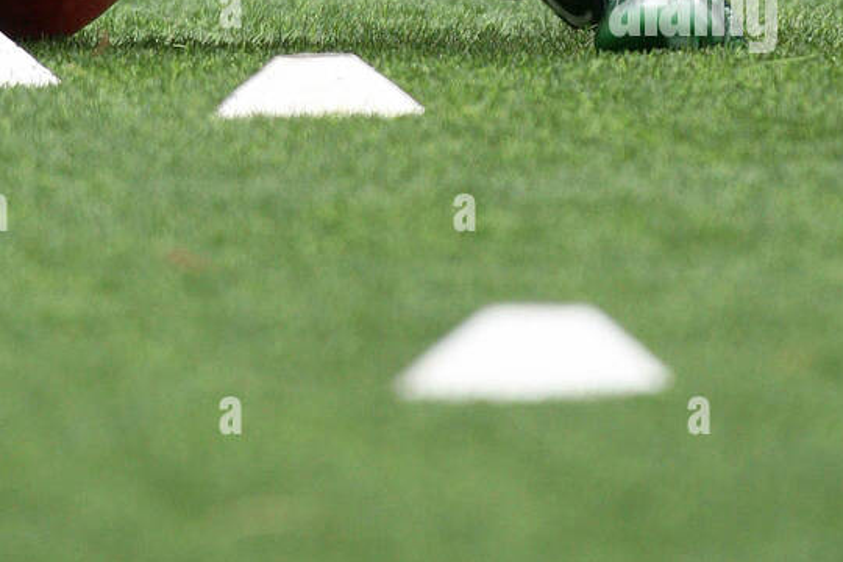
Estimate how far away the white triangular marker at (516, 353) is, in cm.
303.9
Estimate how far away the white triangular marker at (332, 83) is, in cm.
437.9
